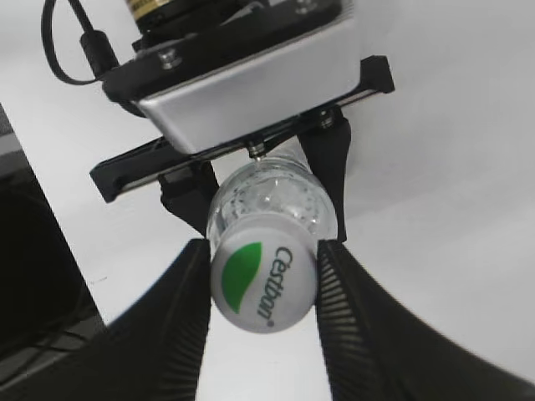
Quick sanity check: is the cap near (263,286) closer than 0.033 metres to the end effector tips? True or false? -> true
